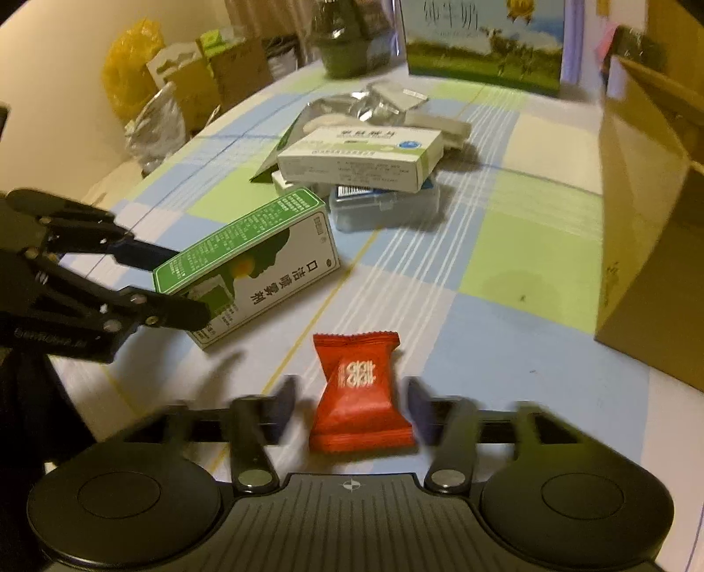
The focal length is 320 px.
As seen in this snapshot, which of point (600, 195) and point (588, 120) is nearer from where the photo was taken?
point (600, 195)

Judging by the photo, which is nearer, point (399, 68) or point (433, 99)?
point (433, 99)

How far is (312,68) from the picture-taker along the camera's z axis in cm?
59.1

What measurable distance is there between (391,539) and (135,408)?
0.209 meters

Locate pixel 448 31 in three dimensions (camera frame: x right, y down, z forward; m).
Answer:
(0.158, -0.441, 0.378)

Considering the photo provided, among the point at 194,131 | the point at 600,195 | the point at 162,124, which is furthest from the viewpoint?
the point at 194,131

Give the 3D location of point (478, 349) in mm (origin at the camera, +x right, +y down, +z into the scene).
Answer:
(72, 25, 174)

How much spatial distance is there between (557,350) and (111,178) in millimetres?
1750

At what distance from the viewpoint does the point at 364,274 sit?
0.220 m

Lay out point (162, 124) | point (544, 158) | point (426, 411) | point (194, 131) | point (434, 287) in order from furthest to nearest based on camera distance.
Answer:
1. point (194, 131)
2. point (162, 124)
3. point (544, 158)
4. point (434, 287)
5. point (426, 411)

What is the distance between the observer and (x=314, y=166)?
23.6 centimetres

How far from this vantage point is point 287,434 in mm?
160

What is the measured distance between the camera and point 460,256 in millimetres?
218

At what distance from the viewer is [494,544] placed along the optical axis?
39 millimetres

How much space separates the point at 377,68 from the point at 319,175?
474 mm

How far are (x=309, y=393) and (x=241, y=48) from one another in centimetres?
139.2

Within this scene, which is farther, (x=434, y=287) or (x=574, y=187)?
(x=574, y=187)

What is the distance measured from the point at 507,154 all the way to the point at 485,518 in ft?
1.132

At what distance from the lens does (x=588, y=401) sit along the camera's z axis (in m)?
0.141

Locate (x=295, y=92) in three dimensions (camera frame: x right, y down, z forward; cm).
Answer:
(-9.9, -38.5, 50.1)

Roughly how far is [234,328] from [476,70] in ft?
1.761

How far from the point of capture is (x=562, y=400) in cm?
14.6

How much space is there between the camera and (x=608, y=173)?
8.85 inches
